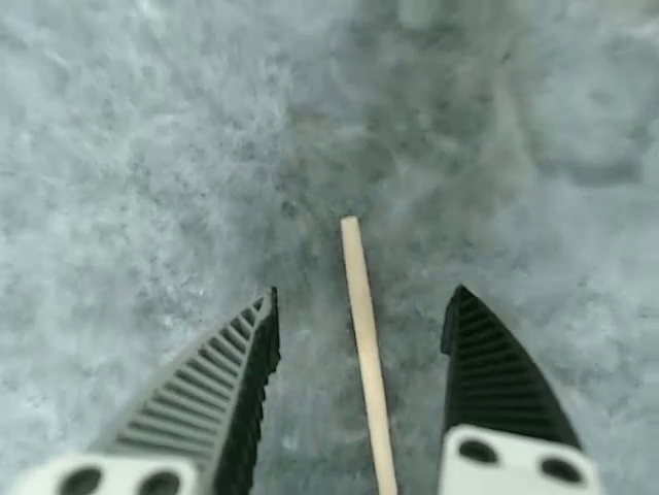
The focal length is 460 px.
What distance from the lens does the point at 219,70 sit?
11.9 centimetres

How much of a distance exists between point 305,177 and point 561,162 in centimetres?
7.1

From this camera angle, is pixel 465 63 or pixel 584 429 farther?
pixel 584 429

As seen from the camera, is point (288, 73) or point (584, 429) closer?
point (288, 73)

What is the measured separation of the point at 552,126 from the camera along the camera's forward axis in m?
0.127

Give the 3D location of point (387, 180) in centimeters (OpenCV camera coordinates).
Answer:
(1.6, -1.9, 12.7)

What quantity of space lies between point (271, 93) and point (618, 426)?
14.6 cm

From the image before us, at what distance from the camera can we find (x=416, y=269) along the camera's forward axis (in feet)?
0.435

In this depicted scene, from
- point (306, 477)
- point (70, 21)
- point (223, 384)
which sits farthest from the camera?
point (306, 477)

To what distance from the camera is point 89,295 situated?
128 millimetres

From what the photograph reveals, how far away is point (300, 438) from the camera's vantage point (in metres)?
0.142

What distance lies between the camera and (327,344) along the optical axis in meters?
0.136

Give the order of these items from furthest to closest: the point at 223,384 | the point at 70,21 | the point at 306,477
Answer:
the point at 306,477
the point at 70,21
the point at 223,384

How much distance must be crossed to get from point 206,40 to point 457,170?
0.074 meters

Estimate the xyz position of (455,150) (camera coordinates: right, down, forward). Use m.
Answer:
(0.035, -0.027, 0.127)

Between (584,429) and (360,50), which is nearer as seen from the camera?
(360,50)

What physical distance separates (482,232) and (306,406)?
0.239ft

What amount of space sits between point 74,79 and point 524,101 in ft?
0.384

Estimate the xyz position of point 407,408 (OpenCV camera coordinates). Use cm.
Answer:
(2.4, 4.8, 14.2)

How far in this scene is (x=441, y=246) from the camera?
132mm

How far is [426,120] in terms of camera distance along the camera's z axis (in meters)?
0.125

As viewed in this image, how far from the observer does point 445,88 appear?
12.3cm

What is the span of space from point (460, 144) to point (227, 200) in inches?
2.56
